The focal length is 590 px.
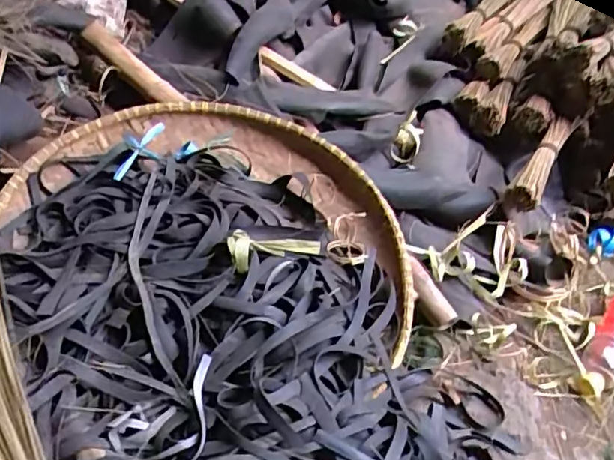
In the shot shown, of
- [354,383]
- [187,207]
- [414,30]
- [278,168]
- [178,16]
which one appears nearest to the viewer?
[354,383]

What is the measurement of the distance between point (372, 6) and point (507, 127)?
580mm

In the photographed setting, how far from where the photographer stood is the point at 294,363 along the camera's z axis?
671mm

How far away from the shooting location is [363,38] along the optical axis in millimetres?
1240

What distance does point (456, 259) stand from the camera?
0.900 metres

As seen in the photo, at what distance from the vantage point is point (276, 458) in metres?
0.593

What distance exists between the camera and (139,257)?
2.374 feet

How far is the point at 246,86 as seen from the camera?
984 millimetres

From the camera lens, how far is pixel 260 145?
0.912 metres

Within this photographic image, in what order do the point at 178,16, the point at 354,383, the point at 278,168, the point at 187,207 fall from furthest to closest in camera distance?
the point at 178,16
the point at 278,168
the point at 187,207
the point at 354,383

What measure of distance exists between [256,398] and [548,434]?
393 mm

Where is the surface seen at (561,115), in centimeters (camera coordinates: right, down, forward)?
(45.7, -20.7, 107.5)

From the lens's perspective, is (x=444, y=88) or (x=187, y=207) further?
(x=444, y=88)

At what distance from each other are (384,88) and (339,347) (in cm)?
67.5

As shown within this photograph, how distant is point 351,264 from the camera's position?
30.69 inches

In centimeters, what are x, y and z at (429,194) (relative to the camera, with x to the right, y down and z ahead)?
(19.0, -5.5, 91.9)

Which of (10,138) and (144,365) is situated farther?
(10,138)

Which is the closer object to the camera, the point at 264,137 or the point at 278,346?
the point at 278,346

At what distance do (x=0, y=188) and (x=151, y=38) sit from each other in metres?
0.433

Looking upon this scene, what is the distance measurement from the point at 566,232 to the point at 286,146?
0.501 metres

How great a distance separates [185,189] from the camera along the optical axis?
31.95 inches

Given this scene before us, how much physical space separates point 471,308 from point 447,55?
0.584 m

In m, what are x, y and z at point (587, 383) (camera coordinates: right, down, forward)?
(0.374, 0.205, 0.798)
